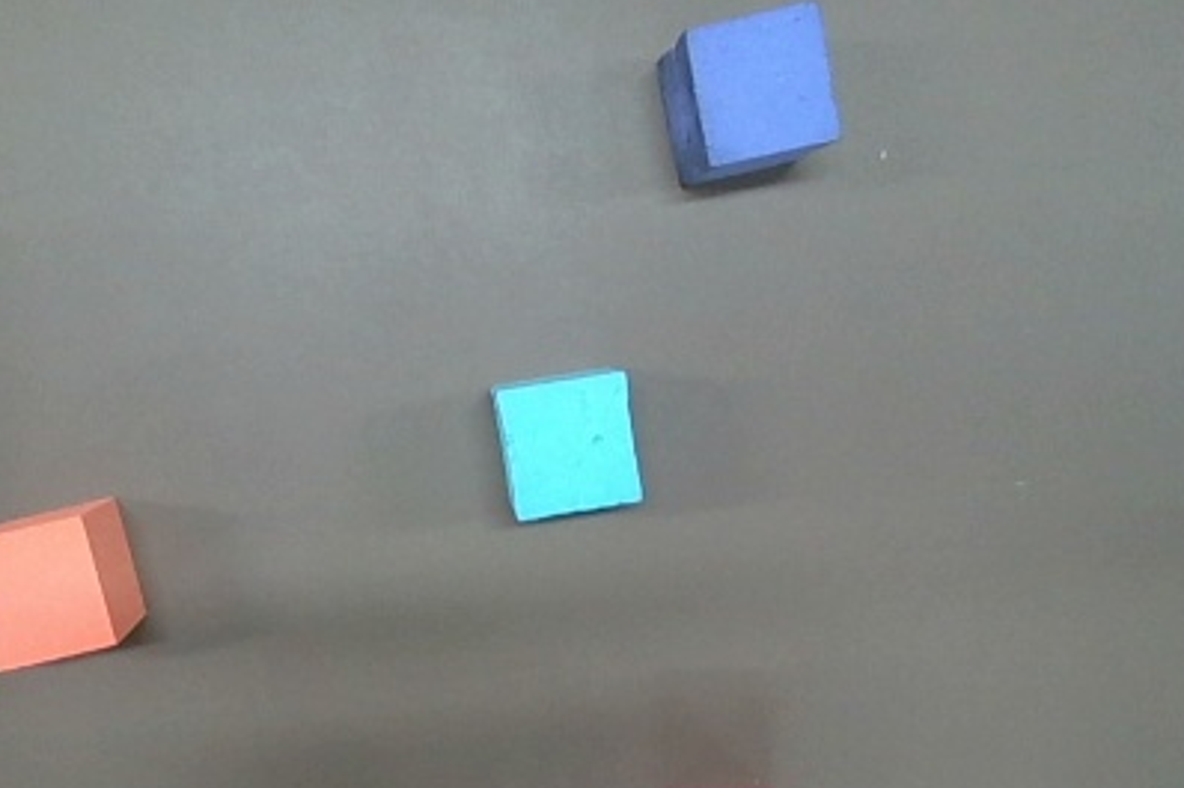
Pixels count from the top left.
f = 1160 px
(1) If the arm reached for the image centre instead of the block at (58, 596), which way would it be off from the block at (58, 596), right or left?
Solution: Right
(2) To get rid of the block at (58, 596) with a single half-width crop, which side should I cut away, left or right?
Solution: Left
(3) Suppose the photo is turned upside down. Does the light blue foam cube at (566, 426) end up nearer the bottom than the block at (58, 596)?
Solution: Yes
